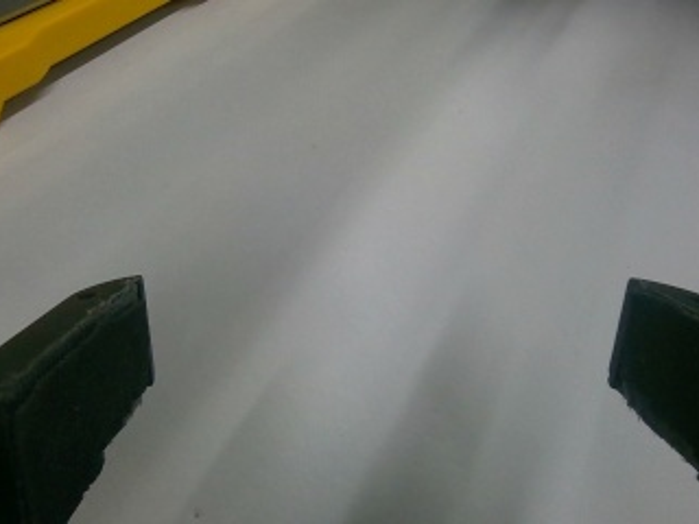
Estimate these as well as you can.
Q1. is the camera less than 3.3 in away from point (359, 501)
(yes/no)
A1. No.

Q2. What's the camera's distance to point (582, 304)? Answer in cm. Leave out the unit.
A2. 16.8

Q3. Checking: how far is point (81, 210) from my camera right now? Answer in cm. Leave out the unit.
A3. 16.5

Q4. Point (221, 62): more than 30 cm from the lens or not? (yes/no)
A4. No.

